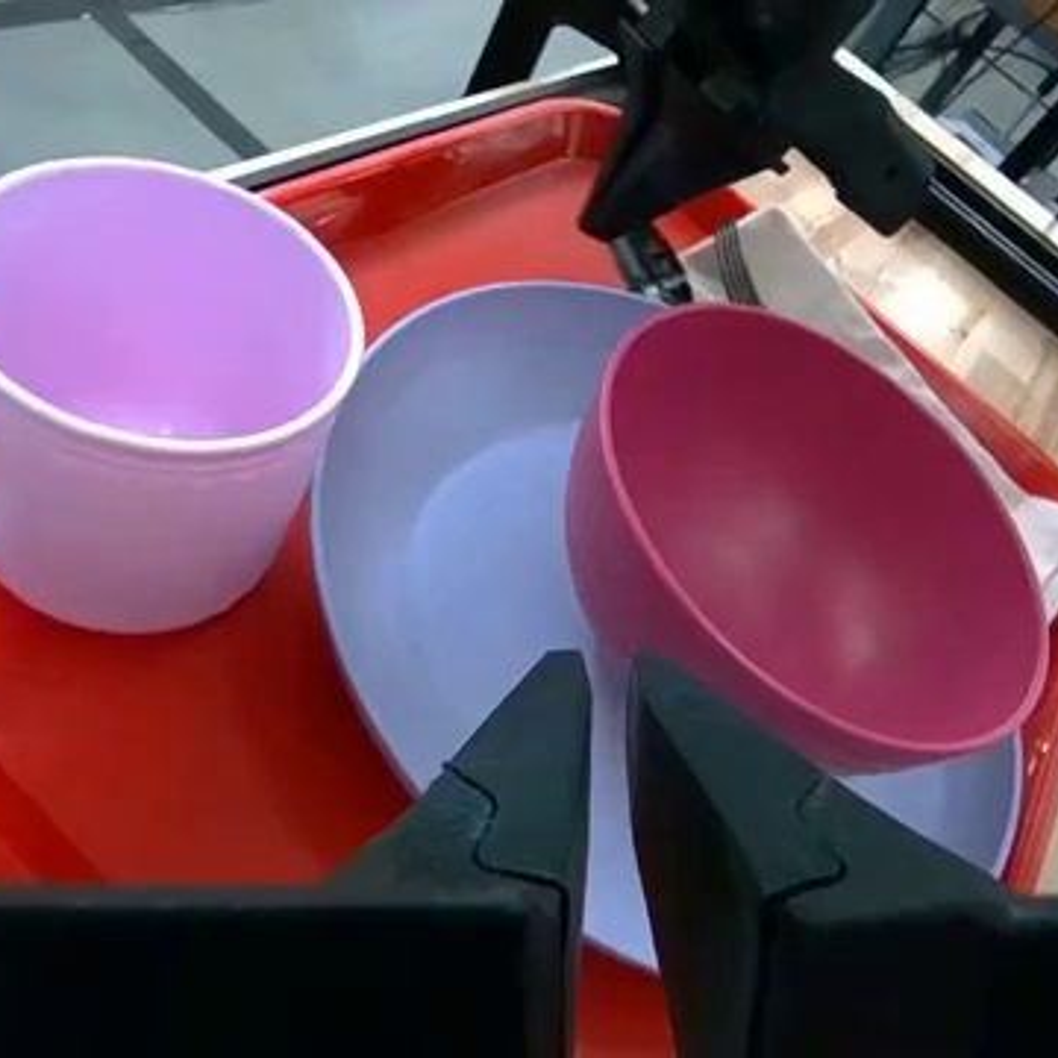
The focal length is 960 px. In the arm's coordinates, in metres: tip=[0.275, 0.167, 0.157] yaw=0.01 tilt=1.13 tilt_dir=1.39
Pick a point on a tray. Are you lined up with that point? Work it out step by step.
Tray: at (63, 745)
Where the gripper would land, going straight down: (315, 1053)
Error right in the picture ≈ -0.074 m
Error up in the picture ≈ 0.061 m
Picture right, in the arm's axes = (cos(yaw), sin(yaw)) = (cos(0.01), sin(0.01)) = (1.000, 0.010)
Picture up, in the arm's axes = (-sin(yaw), cos(yaw)) = (-0.010, 1.000)
Move = error right × picture right + error up × picture up = -0.074 × (1.000, 0.010) + 0.061 × (-0.010, 1.000) = (-0.075, 0.060) m
Target = tip + move = (0.275, 0.167) + (-0.075, 0.060) = (0.200, 0.227) m
Length of the move = √((-0.075)² + 0.060²) = 0.096 m
Lined up (within 0.02 m)? 0.096 ≥ 0.02, so no
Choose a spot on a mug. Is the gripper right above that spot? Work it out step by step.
Mug: at (154, 333)
Where the gripper would land, going straight down: (315, 1053)
Error right in the picture ≈ -0.082 m
Error up in the picture ≈ 0.152 m
Picture right, in the arm's axes = (cos(yaw), sin(yaw)) = (cos(0.01), sin(0.01)) = (1.000, 0.010)
Picture up, in the arm's axes = (-sin(yaw), cos(yaw)) = (-0.010, 1.000)
Move = error right × picture right + error up × picture up = -0.082 × (1.000, 0.010) + 0.152 × (-0.010, 1.000) = (-0.084, 0.151) m
Target = tip + move = (0.275, 0.167) + (-0.084, 0.151) = (0.191, 0.318) m
Length of the move = √((-0.084)² + 0.151²) = 0.173 m
Lined up (within 0.02 m)? 0.173 ≥ 0.02, so no
